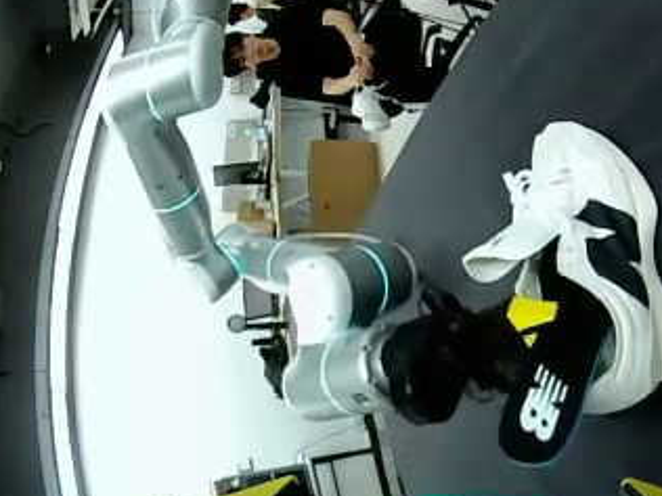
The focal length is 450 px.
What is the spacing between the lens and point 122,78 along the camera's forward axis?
1.864ft

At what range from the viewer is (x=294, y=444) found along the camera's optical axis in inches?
121.50

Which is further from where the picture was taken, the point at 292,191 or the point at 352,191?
the point at 292,191

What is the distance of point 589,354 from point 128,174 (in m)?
4.219

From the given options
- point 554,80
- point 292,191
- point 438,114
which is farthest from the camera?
point 292,191

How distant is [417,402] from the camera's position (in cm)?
36.0

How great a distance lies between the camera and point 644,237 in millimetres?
310

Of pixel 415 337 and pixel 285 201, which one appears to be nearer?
pixel 415 337

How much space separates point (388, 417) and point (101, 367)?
292.2cm

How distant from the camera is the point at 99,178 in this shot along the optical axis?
147.97 inches

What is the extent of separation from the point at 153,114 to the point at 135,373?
3030mm

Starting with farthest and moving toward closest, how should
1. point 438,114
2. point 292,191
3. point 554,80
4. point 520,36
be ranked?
1. point 292,191
2. point 438,114
3. point 520,36
4. point 554,80

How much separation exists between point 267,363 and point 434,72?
7.271ft

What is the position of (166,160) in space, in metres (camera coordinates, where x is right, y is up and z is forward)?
(-0.268, 0.144, 0.667)

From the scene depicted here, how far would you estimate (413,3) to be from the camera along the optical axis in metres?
2.824

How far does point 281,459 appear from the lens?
301.9cm

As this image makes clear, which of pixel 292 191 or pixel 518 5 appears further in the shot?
pixel 292 191

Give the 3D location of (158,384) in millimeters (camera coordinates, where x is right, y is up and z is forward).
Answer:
(-1378, -951, 3117)

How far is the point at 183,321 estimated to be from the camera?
3.353 meters

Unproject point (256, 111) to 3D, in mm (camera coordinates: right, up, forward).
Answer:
(-845, 1435, 4530)

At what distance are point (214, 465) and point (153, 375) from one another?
31.97 inches

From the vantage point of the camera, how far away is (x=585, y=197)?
0.343 meters

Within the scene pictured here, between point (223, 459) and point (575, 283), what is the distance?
10.470 ft
